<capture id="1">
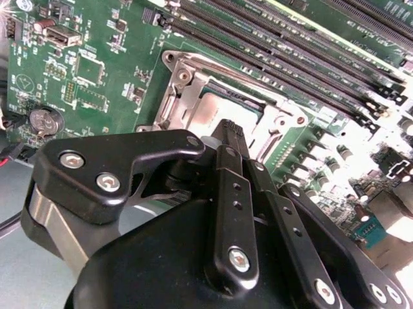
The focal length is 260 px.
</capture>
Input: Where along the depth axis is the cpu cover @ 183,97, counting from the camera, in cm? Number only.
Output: 16.0
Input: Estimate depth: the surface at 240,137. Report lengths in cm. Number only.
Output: 15.0
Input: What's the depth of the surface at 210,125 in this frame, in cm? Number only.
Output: 17.4
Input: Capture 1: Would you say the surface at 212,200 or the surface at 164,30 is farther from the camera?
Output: surface at 164,30
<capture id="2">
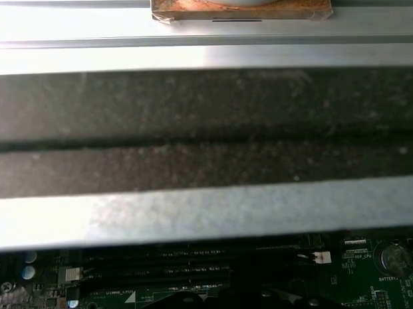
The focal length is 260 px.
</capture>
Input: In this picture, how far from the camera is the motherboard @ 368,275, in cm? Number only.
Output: 16.7
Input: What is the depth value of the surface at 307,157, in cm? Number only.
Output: 2.9
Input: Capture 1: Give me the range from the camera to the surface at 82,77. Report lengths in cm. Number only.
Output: 16.6
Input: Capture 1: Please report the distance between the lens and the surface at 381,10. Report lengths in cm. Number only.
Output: 12.7
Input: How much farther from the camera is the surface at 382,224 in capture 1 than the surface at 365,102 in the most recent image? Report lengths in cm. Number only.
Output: 15.4
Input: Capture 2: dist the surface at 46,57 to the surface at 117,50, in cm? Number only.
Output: 5.8
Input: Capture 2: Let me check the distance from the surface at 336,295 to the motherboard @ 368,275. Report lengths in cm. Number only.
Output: 2.5
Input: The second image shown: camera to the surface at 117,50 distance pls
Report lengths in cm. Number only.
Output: 22.2
